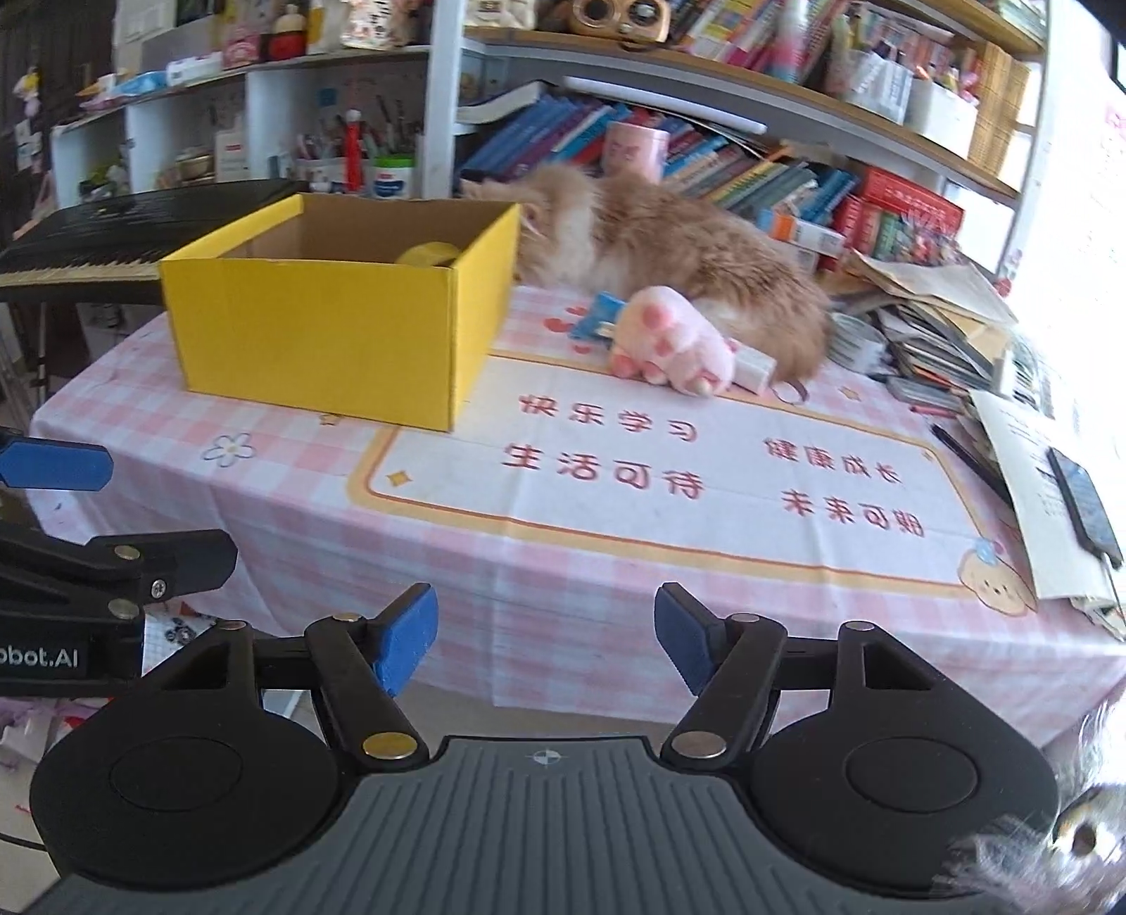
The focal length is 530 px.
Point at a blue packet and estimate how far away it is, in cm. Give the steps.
Position in the image: (599, 317)
Endpoints: (588, 340), (607, 293)
Size in pixels = sqrt((607 - 588)^2 + (340 - 293)^2) = 51 px
Actual size ≈ 4.9 cm
Depth = focal length * actual size / size in pixels = 530 * 4.9 / 51 = 50.9 cm
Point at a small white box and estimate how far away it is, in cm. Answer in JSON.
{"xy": [754, 370], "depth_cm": 44.7}
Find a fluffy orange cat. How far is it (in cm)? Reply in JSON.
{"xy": [690, 247], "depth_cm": 50.6}
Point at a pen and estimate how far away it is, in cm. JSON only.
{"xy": [972, 458], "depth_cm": 42.0}
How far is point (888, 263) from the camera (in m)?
0.63
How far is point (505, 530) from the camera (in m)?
0.30
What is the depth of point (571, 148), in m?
0.71
